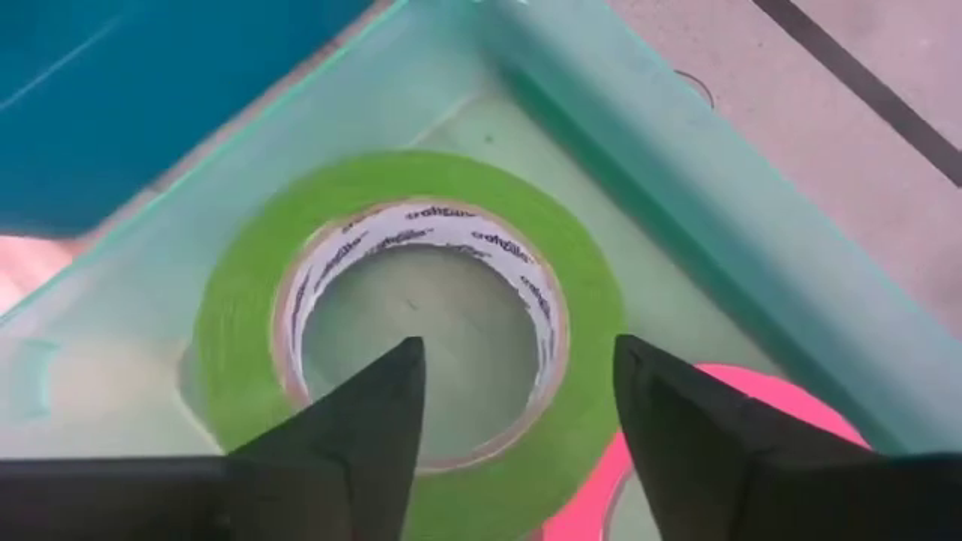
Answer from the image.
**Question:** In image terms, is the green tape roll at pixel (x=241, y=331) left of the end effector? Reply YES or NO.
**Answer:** YES

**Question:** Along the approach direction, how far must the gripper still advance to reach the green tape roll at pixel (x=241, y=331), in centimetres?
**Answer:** 2.6 centimeters

